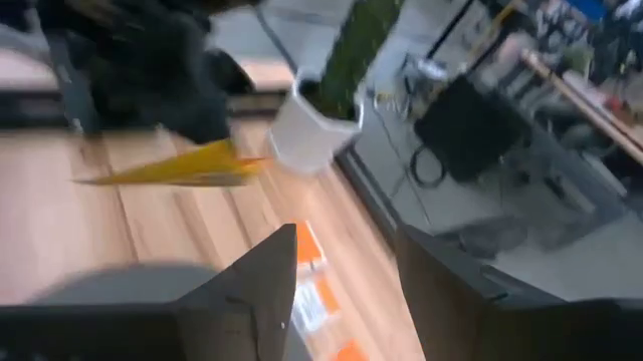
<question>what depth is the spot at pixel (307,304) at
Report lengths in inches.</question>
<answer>That's 17.7 in.</answer>
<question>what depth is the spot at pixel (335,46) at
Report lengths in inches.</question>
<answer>That's 18.6 in.</answer>
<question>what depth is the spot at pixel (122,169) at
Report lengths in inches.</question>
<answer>That's 18.1 in.</answer>
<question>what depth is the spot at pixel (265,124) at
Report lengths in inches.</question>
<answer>That's 25.4 in.</answer>
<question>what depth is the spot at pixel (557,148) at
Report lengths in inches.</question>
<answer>That's 96.5 in.</answer>
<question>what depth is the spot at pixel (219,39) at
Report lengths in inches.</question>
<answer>That's 90.2 in.</answer>
